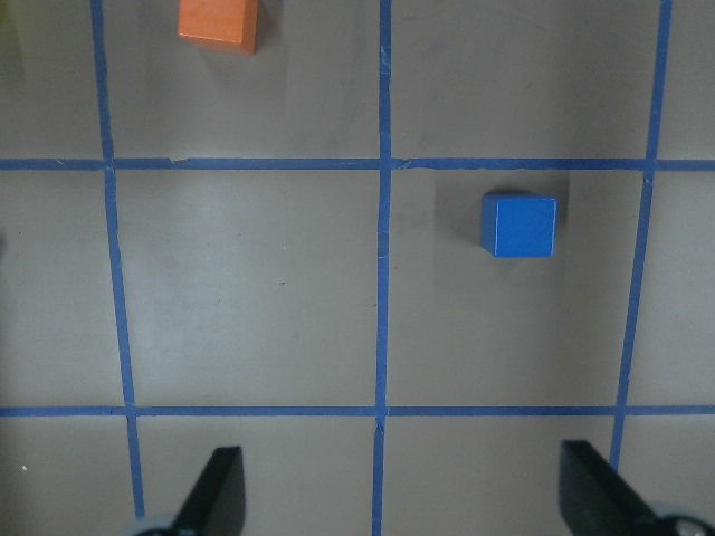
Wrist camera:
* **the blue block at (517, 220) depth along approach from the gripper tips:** 10.7 in
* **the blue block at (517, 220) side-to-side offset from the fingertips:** right: 4.5 in
